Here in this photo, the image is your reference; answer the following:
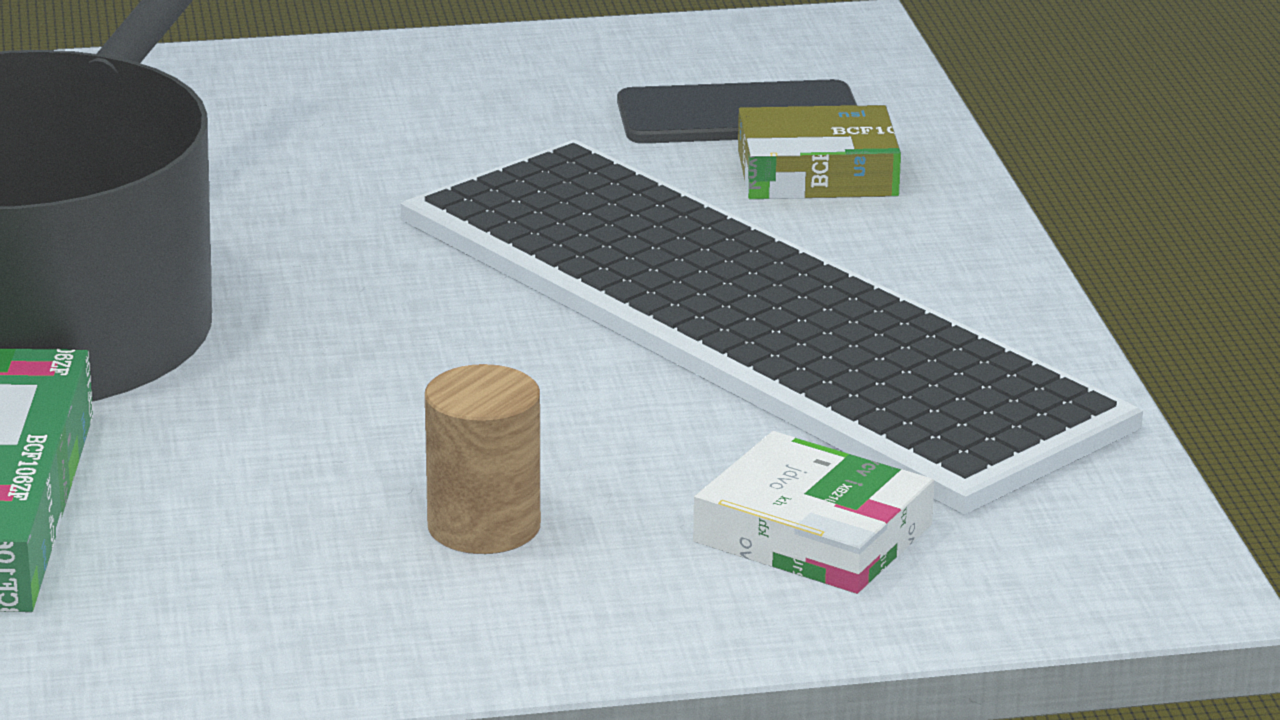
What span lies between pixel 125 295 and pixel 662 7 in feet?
7.404

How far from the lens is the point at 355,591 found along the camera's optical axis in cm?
165.9

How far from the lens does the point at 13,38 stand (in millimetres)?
3915

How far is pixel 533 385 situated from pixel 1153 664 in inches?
12.46

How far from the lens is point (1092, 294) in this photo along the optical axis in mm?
3390

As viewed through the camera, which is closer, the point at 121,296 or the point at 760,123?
the point at 121,296

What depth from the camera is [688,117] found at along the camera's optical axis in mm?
2117

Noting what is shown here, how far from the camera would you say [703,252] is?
76.30 inches

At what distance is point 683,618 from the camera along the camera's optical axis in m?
1.641

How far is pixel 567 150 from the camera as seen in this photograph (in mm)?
2053

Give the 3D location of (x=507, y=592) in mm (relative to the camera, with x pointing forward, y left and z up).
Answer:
(1659, 62, -108)

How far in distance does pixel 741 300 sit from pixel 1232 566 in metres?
0.330

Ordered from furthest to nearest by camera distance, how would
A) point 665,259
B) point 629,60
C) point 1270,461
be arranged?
point 1270,461 → point 629,60 → point 665,259

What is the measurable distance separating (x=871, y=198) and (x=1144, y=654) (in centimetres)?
48.7

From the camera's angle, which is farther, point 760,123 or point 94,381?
point 760,123

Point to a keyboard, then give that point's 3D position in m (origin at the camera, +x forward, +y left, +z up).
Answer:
(776, 323), at (1.865, -0.071, 0.019)

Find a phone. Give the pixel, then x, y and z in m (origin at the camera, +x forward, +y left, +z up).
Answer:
[715,107], at (2.130, -0.045, 0.151)

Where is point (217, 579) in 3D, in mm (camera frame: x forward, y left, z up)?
(1667, 198, -103)

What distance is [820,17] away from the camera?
2277 mm
